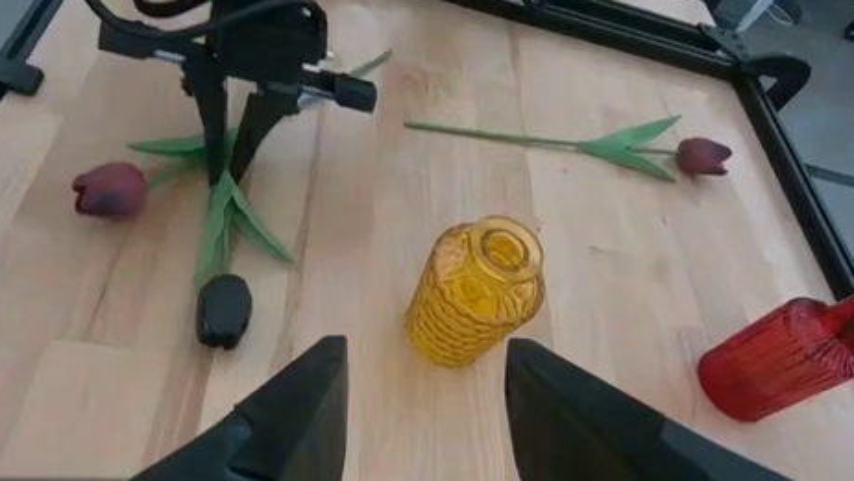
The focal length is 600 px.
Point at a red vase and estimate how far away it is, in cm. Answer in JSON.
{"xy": [797, 352], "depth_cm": 38.1}
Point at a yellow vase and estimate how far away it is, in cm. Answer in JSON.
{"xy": [479, 287], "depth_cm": 33.6}
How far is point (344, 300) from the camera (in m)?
0.410
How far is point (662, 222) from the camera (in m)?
0.543
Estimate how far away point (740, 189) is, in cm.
60.5
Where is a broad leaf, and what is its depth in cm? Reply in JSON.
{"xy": [616, 156], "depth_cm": 57.4}
